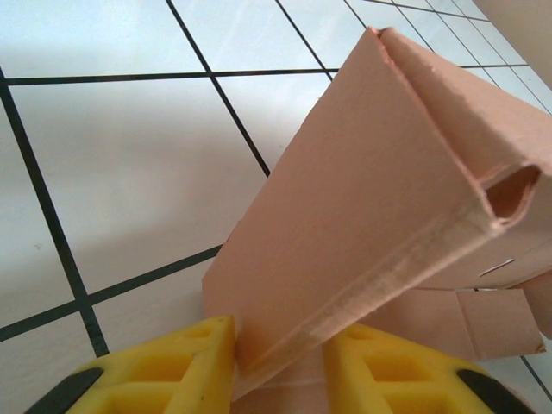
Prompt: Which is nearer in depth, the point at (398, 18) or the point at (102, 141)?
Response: The point at (102, 141) sits closer.

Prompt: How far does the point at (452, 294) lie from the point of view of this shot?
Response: Roughly 199 millimeters.

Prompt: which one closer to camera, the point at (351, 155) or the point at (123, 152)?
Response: That's the point at (351, 155).

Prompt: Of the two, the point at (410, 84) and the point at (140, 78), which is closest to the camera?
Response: The point at (410, 84) is the nearer one.

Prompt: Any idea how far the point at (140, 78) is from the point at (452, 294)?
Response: Looks like 211 millimeters.

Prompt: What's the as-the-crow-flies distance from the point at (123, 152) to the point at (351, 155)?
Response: It's about 119 millimeters.

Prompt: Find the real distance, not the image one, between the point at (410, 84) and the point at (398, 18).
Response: Just about 397 millimeters.

